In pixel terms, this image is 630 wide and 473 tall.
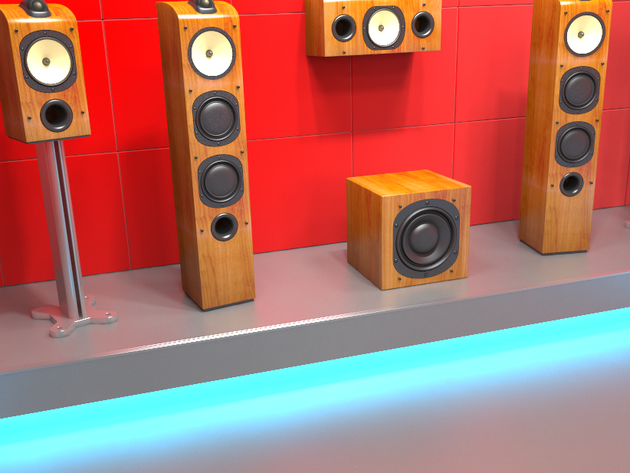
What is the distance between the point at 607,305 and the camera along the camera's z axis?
8.74 feet

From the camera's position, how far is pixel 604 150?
3441mm

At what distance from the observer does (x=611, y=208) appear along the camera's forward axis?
3.54 meters

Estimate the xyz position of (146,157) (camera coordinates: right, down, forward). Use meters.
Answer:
(-0.68, -0.32, 2.72)

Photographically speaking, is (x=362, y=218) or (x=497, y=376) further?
(x=362, y=218)

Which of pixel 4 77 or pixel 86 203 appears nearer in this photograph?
pixel 4 77

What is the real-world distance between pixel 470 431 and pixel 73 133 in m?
1.53

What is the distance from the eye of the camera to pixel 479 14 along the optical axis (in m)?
3.03

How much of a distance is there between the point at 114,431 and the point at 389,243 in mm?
1141

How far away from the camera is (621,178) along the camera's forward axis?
11.6 feet

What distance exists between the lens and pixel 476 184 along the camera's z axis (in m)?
3.25

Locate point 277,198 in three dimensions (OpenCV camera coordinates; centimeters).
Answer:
(-17, -17, 295)

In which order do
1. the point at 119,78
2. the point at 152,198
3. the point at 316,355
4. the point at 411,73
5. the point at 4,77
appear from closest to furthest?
the point at 4,77 → the point at 316,355 → the point at 119,78 → the point at 152,198 → the point at 411,73

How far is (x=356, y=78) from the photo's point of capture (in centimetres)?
292

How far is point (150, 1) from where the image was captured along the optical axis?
2.57 metres

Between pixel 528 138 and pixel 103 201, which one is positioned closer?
pixel 103 201

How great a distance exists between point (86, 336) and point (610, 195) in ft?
8.76

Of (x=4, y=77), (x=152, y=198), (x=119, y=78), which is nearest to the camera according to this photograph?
(x=4, y=77)

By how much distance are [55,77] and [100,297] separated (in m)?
0.87

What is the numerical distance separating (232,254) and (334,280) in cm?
47

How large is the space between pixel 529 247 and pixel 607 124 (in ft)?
2.94

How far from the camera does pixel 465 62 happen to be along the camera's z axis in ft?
10.1

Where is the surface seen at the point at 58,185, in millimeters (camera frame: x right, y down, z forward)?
(-823, -162, 2151)
